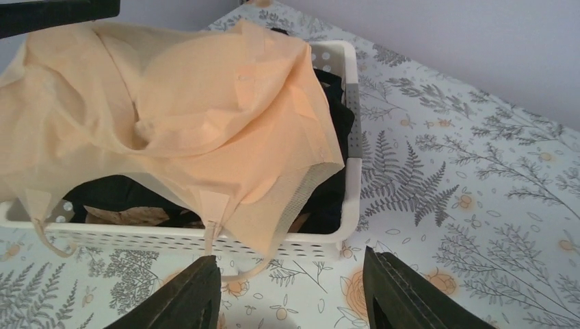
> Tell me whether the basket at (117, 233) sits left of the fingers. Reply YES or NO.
YES
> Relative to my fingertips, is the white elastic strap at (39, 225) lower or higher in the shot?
In the shot, the white elastic strap at (39, 225) appears higher than the fingertips.
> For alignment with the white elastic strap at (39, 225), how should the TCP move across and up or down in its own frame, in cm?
Go 20 cm to the left and 7 cm down.
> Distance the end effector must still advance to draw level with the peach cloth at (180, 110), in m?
0.14 m forward.
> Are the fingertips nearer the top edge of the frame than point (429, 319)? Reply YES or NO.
YES.
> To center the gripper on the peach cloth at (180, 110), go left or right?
Left, judging by the image.
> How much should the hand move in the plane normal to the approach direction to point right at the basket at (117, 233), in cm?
The in-plane displacement from the gripper axis to the basket at (117, 233) amounts to 14 cm to the left and 7 cm down.
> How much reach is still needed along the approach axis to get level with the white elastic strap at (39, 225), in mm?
107 mm from the fingertips.
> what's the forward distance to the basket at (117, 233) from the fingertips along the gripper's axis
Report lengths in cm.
10 cm.
